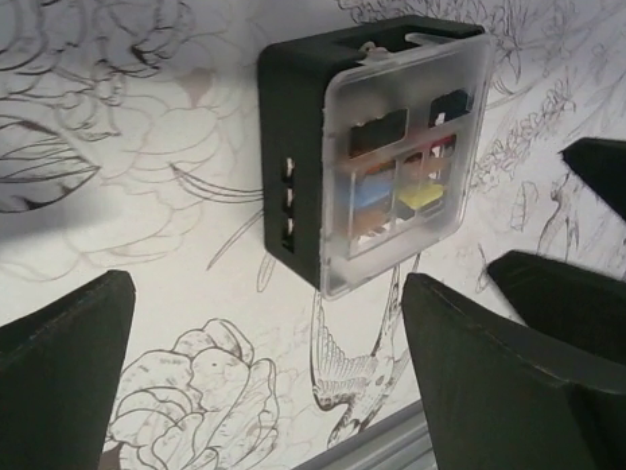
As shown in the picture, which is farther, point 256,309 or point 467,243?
point 467,243

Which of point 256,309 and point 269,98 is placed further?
point 256,309

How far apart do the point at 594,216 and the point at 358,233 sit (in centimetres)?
39.2

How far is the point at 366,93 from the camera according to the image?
16.6cm

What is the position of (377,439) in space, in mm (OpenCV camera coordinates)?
(46, 147, 386)

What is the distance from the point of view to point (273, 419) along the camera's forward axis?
282 millimetres

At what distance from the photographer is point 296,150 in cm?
17.5

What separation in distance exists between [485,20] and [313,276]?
0.511 ft

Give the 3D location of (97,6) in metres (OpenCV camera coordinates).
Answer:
(-0.057, -0.061, 0.134)

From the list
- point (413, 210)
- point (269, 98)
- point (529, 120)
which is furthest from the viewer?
point (529, 120)

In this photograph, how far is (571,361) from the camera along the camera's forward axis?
8.6 cm

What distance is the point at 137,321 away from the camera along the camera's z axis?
19.0 cm

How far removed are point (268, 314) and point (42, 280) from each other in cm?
10.7

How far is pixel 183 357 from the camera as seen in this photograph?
8.46 inches

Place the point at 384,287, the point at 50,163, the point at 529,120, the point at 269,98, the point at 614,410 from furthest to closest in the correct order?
1. the point at 529,120
2. the point at 384,287
3. the point at 269,98
4. the point at 50,163
5. the point at 614,410

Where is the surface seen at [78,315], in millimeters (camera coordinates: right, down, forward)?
(-49, 17, 106)

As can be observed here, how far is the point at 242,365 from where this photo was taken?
0.244 m

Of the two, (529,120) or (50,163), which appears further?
(529,120)

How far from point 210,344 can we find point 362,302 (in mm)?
99

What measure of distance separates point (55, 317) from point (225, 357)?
0.137 m

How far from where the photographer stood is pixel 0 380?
0.249ft

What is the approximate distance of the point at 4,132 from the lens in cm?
13.2

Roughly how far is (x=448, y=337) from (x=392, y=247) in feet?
0.337
